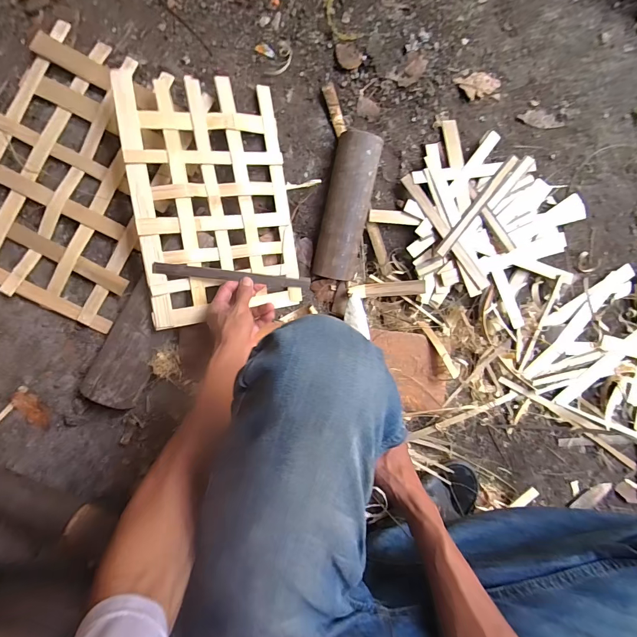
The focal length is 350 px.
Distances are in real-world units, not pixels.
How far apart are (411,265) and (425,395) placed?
221 mm

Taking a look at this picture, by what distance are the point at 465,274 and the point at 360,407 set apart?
43.4cm

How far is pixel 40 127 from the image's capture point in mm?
520

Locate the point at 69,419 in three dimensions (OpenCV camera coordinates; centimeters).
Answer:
(-37.7, 15.3, 53.7)

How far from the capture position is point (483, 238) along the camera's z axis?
1.955 feet

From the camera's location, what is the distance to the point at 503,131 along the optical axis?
2.058 ft

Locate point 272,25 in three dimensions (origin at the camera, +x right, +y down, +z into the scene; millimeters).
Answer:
(-73, -461, 556)

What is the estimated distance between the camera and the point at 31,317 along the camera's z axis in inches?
21.15

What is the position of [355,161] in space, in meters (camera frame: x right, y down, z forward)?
(0.057, -0.243, 0.549)

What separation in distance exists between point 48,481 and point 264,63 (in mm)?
732

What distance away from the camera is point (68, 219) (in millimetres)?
533

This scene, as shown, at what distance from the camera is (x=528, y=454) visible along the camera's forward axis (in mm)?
644

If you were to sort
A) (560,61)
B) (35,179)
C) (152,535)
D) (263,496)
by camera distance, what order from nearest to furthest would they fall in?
(263,496)
(152,535)
(35,179)
(560,61)

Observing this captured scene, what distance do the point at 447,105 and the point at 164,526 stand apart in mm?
710

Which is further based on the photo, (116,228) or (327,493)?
(116,228)

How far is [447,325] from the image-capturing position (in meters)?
0.599

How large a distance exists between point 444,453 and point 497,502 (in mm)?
122

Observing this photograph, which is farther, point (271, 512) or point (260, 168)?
point (260, 168)

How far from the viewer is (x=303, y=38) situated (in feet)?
1.845

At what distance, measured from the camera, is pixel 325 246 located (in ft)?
1.899

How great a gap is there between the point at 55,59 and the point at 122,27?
109 millimetres

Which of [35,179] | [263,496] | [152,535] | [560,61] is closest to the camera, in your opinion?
[263,496]
